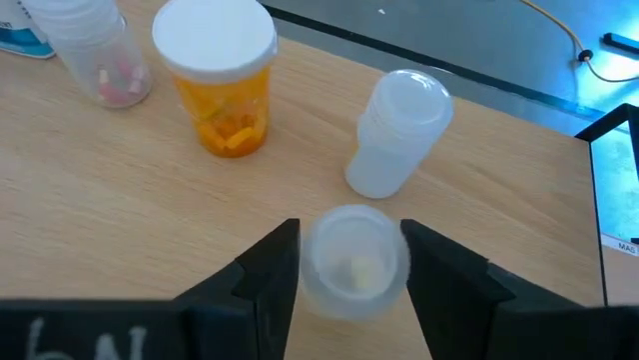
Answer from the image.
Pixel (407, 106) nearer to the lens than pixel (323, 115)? yes
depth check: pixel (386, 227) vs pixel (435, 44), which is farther pixel (435, 44)
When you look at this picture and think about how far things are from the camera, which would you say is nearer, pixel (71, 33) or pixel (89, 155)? pixel (71, 33)
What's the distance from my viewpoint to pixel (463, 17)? 1.370 m
